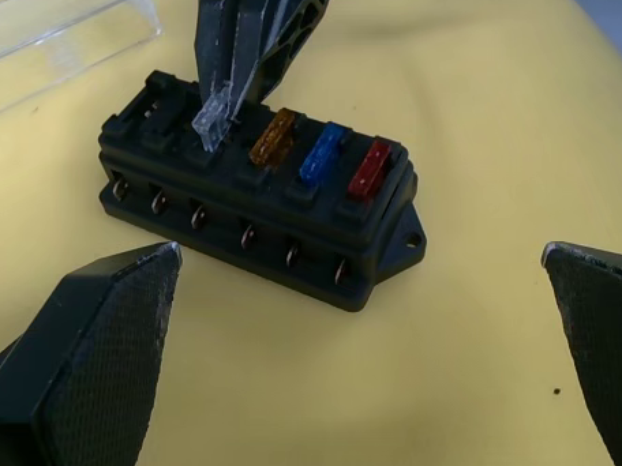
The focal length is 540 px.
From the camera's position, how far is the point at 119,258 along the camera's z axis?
3.53 inches

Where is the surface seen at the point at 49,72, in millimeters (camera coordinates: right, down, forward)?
(-106, -65, 218)

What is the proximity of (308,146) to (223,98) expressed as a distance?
28 mm

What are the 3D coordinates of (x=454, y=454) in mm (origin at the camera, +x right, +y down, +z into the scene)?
(35, 54, 135)

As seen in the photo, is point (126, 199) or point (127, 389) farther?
point (126, 199)

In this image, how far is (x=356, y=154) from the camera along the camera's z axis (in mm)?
157

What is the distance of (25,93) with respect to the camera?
8.38 inches

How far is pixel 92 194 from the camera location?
0.629ft

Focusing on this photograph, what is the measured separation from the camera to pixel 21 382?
0.06 m

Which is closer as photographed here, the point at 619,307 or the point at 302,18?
the point at 619,307

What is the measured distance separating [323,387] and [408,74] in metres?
0.14

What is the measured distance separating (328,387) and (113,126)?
9.9 centimetres

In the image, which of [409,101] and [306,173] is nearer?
[306,173]

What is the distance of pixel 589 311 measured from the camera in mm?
88

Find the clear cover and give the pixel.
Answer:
[33,37]

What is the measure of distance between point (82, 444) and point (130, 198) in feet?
0.40

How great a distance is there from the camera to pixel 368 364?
0.15 metres

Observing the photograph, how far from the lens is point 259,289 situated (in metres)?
0.17
